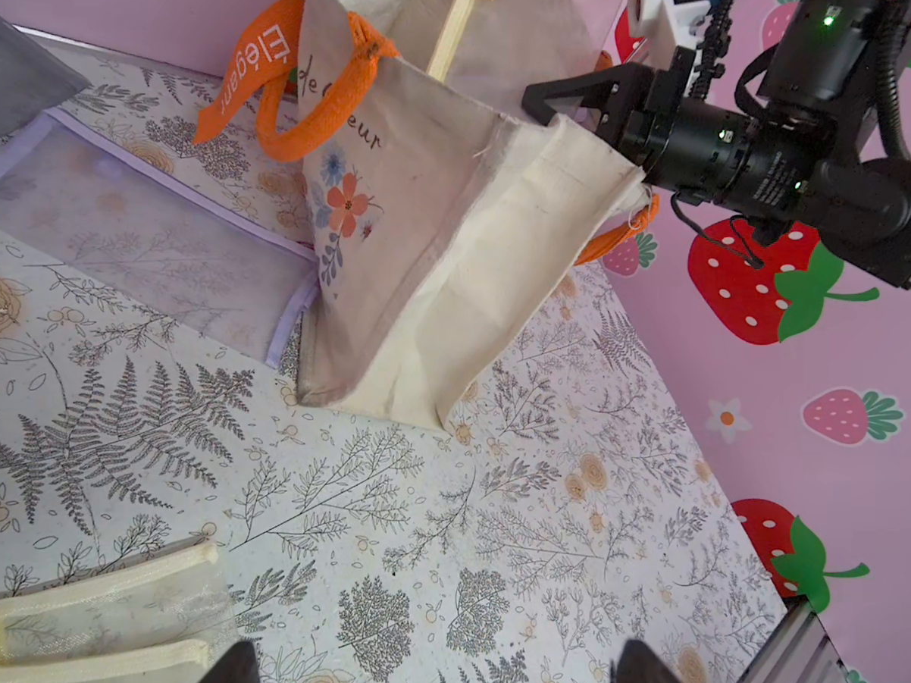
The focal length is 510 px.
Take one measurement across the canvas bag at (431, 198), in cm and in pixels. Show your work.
Actual size ≈ 28.1 cm
Edge pixels: (253, 24), (539, 304)
Size in the image = √((539 − 253)² + (304 − 24)²) = 400 px
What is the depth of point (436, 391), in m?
0.439
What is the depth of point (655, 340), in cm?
77.7
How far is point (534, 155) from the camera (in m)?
0.295
